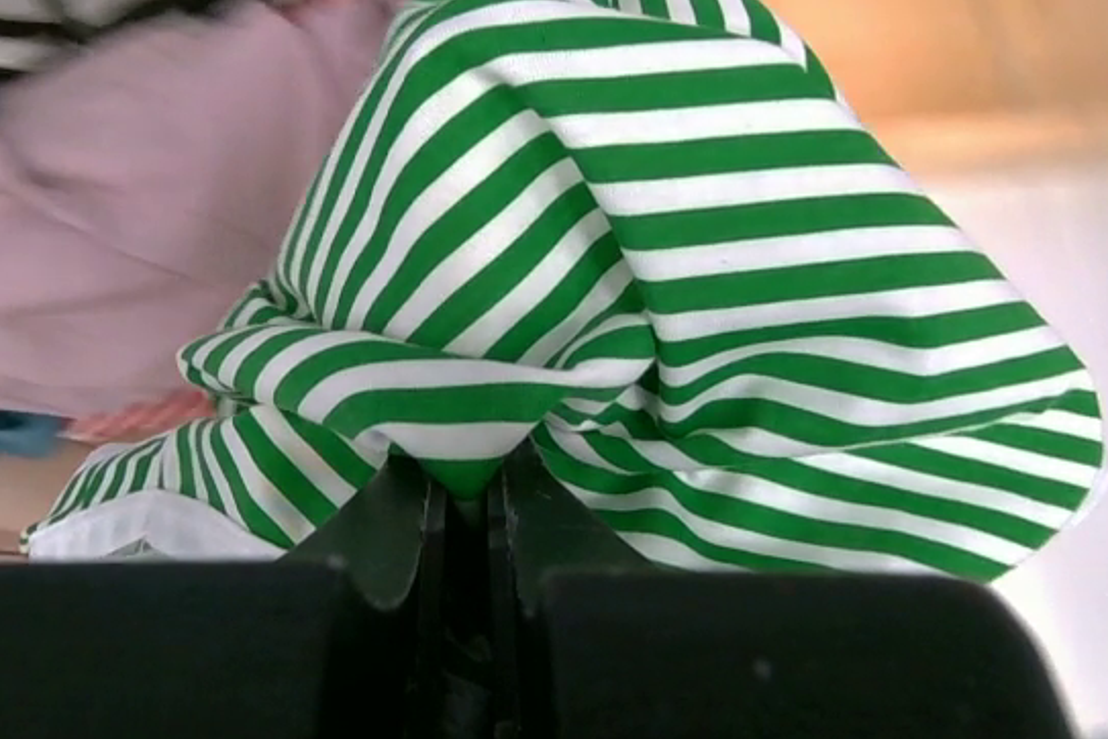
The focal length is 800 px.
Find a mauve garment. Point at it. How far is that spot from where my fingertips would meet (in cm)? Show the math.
Where the fingertips would meet: at (478, 429), depth: about 14.9 cm
Mauve garment: at (62, 235), depth: about 33.0 cm
Ahead = object depth - fingertip depth = 33.0 - 14.9 = 18.1 cm
Right of the fingertips: about -17.6 cm
Down from the fingertips: about -5.7 cm
Distance = sqrt(ahead^2 + right^2 + down^2) = sqrt(18.1^2 + (-17.6)^2 + (-5.7)^2) = 25.9 cm
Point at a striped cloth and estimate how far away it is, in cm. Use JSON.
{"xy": [600, 227], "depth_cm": 11.4}
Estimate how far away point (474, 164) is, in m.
0.115
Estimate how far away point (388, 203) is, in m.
0.126
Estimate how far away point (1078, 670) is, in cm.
41.2
